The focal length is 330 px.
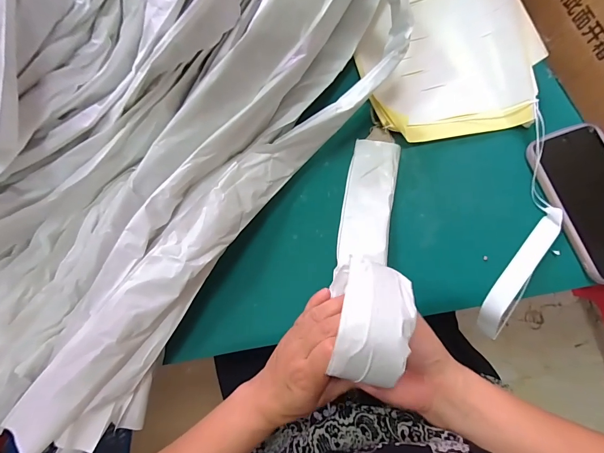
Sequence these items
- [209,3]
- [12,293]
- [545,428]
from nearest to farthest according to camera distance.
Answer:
1. [545,428]
2. [209,3]
3. [12,293]

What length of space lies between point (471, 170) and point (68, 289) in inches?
18.70

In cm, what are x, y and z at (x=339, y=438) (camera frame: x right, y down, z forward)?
(3.7, 21.2, 33.1)

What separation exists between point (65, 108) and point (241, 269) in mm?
249

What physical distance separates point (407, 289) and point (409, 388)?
0.09 meters

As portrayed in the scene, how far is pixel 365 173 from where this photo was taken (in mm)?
392

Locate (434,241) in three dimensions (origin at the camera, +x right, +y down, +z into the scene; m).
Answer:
(0.153, 0.017, 0.382)

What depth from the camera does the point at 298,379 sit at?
0.27 meters

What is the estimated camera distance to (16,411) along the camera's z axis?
328 millimetres

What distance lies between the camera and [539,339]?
3.308 feet

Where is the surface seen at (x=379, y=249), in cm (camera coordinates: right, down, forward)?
(8.4, 2.5, 35.7)

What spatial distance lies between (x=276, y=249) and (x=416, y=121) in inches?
9.19

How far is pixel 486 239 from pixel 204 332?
0.35 m

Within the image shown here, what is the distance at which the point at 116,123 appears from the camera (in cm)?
33.4

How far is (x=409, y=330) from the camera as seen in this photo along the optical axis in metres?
0.25

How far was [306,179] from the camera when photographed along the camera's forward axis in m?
0.41

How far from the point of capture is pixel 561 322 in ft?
3.31

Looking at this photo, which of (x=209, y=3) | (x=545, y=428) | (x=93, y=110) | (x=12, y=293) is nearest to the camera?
(x=545, y=428)

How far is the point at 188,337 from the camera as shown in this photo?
0.39 metres

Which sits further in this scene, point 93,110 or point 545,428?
point 93,110

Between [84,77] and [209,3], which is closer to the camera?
[209,3]

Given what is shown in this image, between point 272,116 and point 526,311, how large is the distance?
3.388 ft

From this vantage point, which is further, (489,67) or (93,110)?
(489,67)
